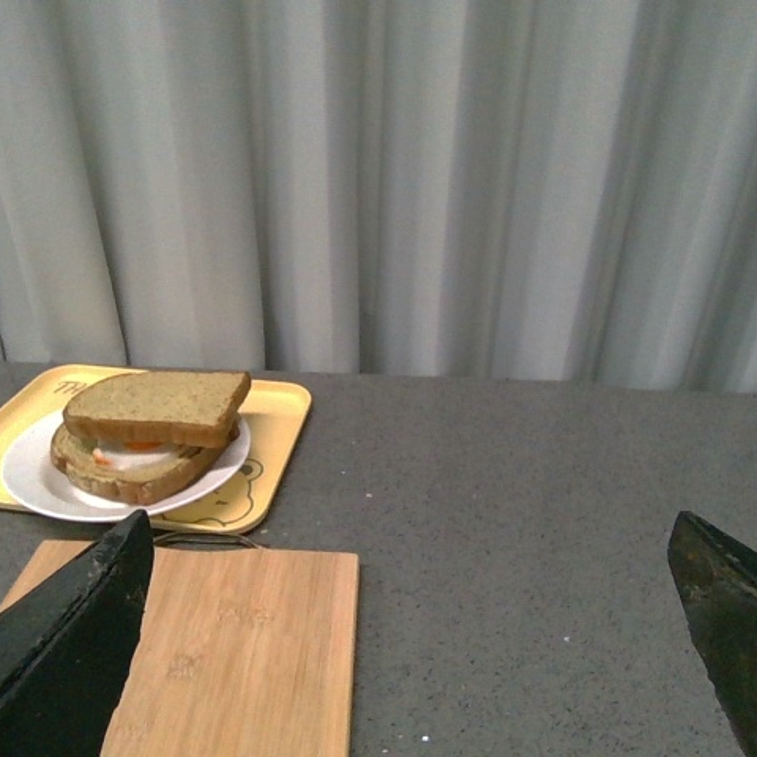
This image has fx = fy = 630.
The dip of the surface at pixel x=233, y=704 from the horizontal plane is 1 deg.
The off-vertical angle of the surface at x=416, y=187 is 0 deg.
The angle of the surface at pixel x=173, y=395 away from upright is 87 deg.
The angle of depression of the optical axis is 29 deg.
